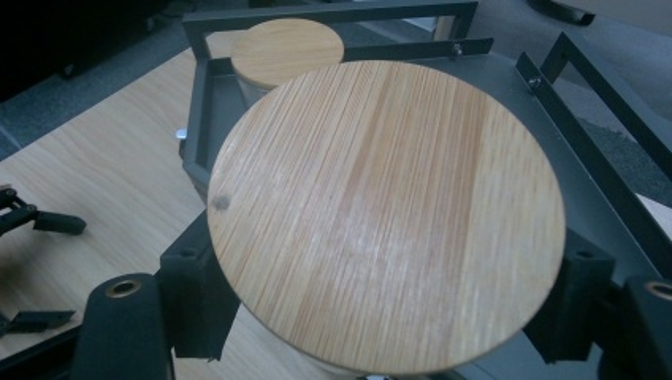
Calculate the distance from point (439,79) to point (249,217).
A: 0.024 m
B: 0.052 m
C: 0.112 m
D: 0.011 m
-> B
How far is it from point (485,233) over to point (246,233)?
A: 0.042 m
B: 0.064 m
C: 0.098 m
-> A
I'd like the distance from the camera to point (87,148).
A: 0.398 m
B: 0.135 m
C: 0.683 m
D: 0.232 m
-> A
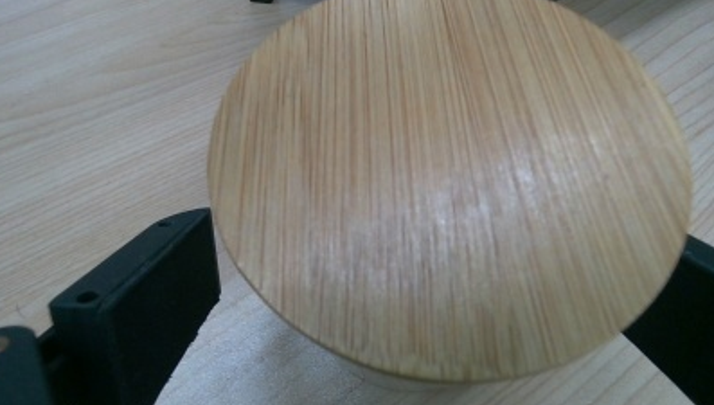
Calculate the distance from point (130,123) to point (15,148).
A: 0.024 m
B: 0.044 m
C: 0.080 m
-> B
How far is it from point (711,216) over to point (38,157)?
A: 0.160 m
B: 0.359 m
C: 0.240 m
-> C
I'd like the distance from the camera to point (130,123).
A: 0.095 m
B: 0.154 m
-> B
